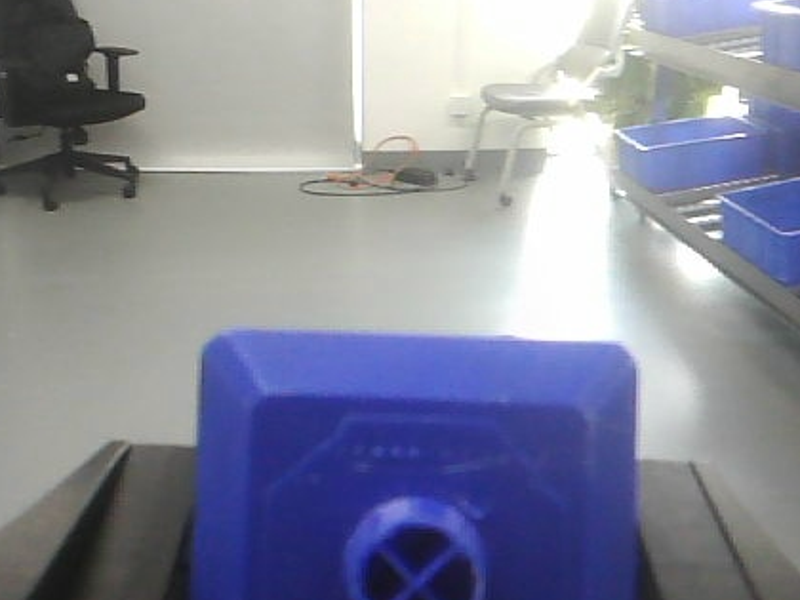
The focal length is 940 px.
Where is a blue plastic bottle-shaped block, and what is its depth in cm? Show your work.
Pixel: (414, 587)
Opposite edges: (193, 549), (636, 565)
Apparent span = √((636 - 193)² + (565 - 549)²) = 443 px
Actual span ≈ 4.2 cm
Distance = focal length · actual span / apparent span = 940 · 4.2 / 443 = 8.9 cm
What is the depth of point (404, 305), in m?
2.853
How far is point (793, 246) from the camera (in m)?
2.349
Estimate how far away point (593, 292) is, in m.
2.959
